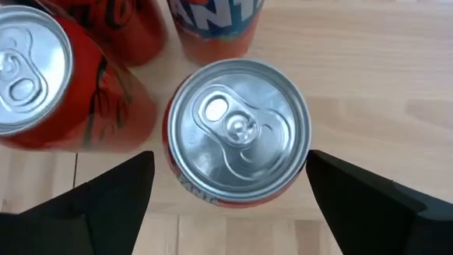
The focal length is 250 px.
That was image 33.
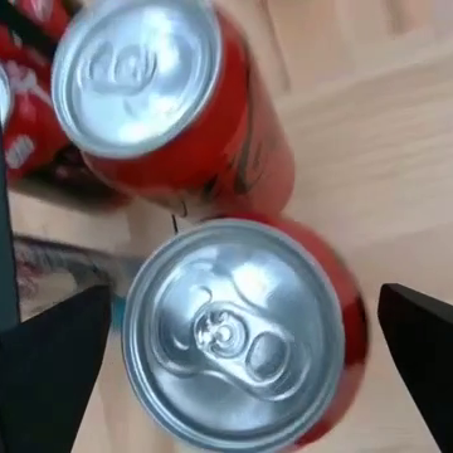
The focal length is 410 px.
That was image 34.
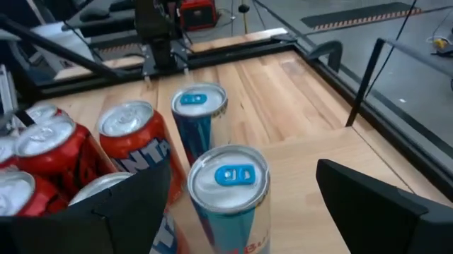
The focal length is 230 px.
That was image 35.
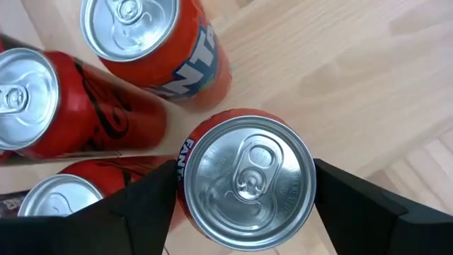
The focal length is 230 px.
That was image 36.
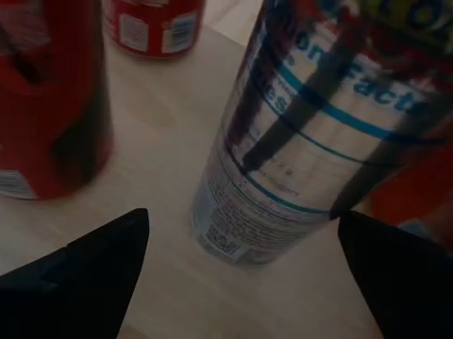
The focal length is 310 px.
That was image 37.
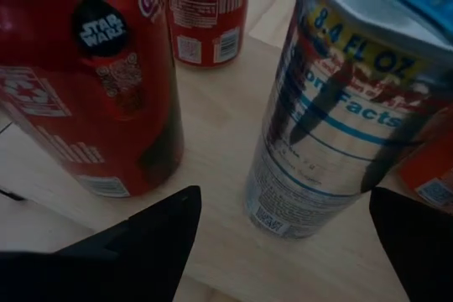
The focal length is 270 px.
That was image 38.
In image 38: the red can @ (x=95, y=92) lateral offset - Left by 6cm
